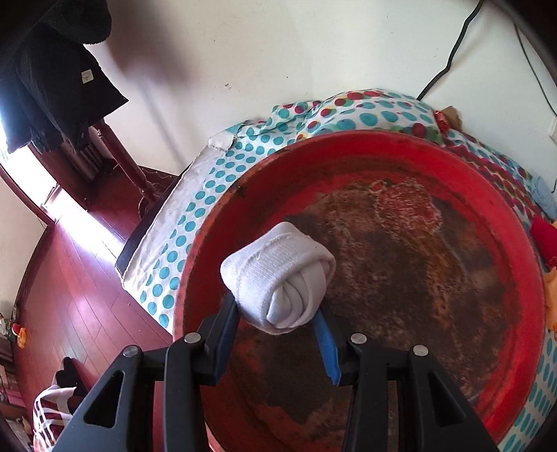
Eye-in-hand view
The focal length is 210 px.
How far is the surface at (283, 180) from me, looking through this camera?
The surface at (283, 180) sits about 186 millimeters away.
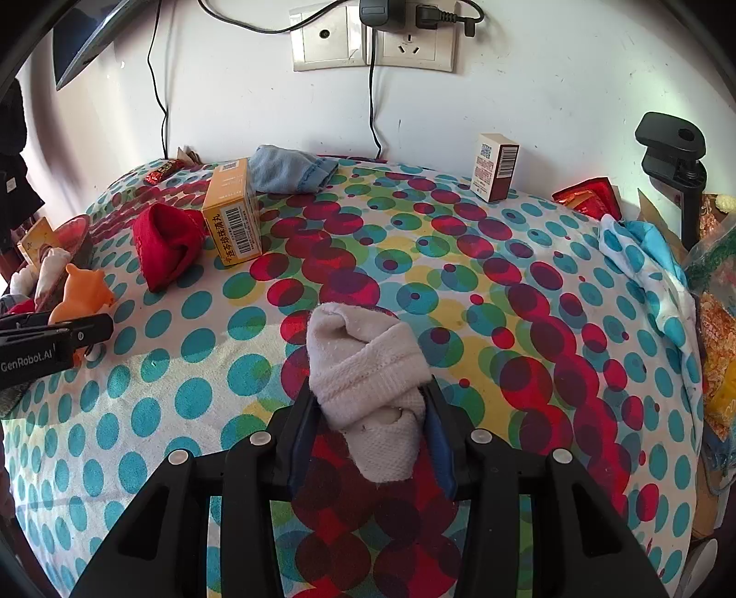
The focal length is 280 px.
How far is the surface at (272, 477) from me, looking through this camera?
The surface at (272, 477) sits about 65 millimeters away.
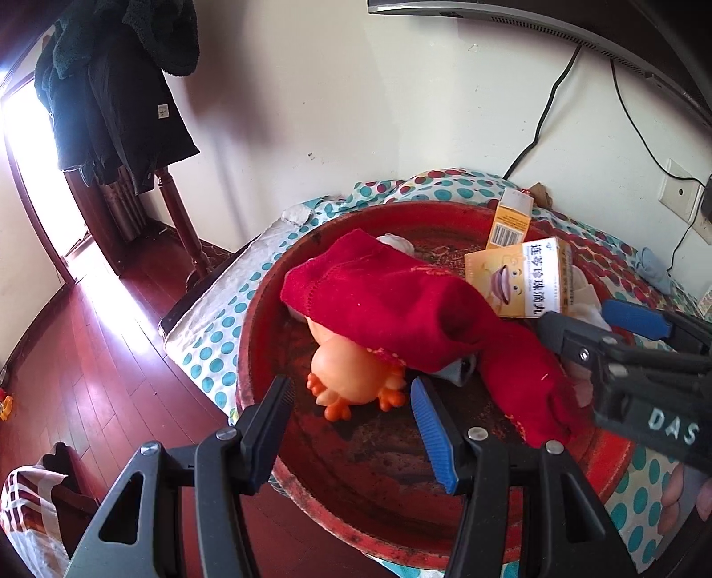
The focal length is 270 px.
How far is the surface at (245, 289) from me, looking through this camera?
The surface at (245, 289) sits about 484 millimeters away.
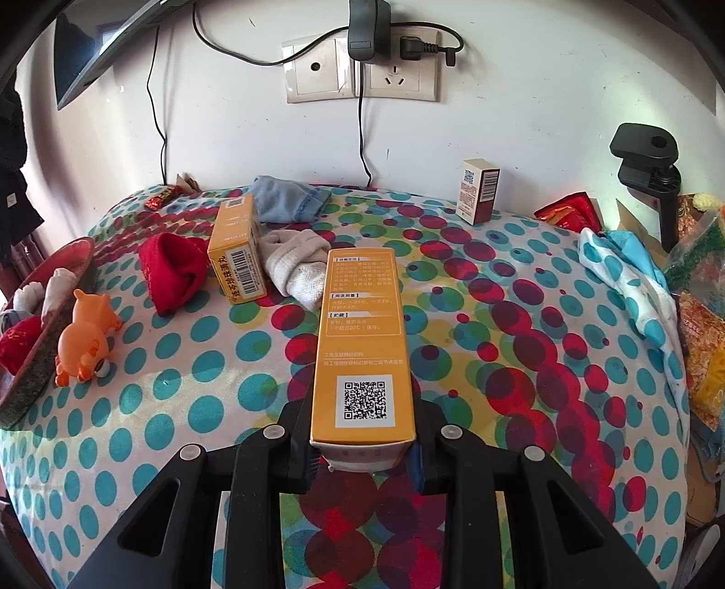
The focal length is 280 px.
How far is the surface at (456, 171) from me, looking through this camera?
The surface at (456, 171) sits about 285 millimeters away.
